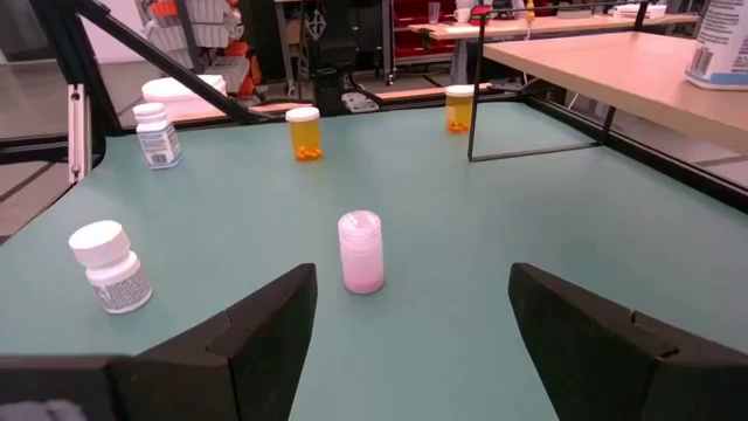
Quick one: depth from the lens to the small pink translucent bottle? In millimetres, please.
About 279 millimetres.
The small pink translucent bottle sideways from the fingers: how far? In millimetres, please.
Left 23 millimetres.
